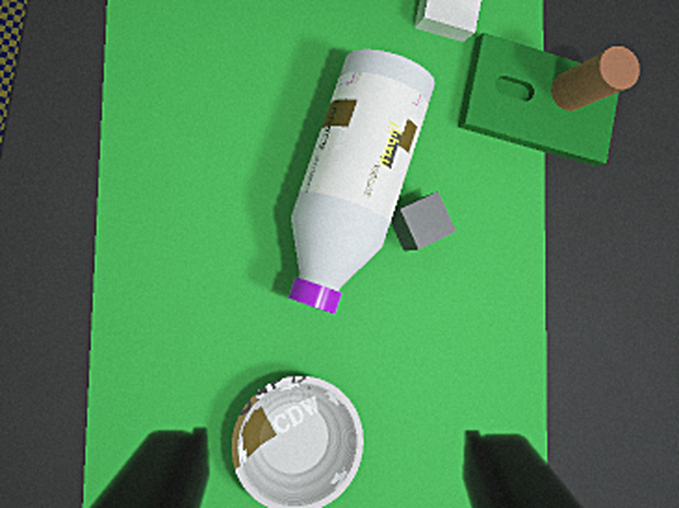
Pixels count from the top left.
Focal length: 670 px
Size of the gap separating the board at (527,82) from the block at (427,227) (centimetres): 5.5 cm
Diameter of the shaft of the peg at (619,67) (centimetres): 2.7 cm
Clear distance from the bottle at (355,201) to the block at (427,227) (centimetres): 0.5 cm
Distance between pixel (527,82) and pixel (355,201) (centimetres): 16.8 cm
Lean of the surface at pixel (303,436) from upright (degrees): 90 degrees
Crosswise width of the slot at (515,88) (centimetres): 1.3 cm
